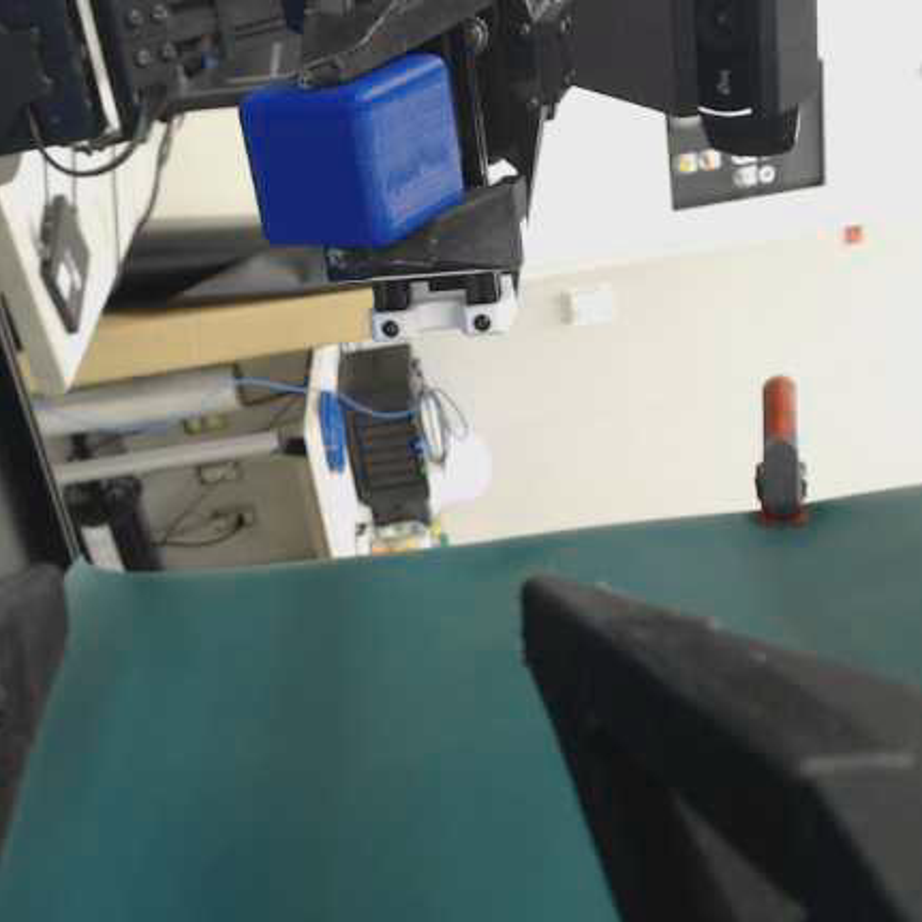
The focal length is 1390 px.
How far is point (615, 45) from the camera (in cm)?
42.8
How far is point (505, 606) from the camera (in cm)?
89.5
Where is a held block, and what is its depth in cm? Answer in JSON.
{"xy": [351, 148], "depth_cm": 32.1}
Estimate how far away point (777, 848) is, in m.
0.098
